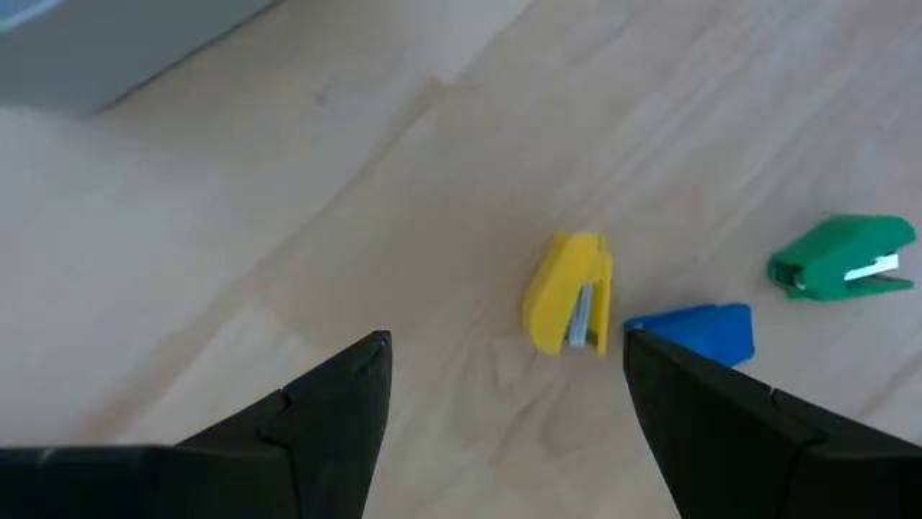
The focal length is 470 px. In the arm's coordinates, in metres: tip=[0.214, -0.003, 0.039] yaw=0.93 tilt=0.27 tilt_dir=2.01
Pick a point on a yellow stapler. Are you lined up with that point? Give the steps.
Yellow stapler: pixel (568, 296)
Going straight down, the gripper lands at: (477, 305)
Offset right in the picture ≈ 0.025 m
Offset up in the picture ≈ 0.006 m
Picture right, in the arm's axes = (cos(yaw), sin(yaw)) = (cos(0.93), sin(0.93)) = (0.598, 0.802)
Picture up, in the arm's axes = (-sin(yaw), cos(yaw)) = (-0.802, 0.598)
Move = offset right × picture right + offset up × picture up = 0.025 × (0.598, 0.802) + 0.006 × (-0.802, 0.598) = (0.010, 0.024) m
New position = tip + move = (0.214, -0.003) + (0.010, 0.024) = (0.224, 0.021) m
Distance to move = √(0.010² + 0.024²) = 0.026 m
Lined up (within 0.02 m)? 0.026 ≥ 0.02, so no
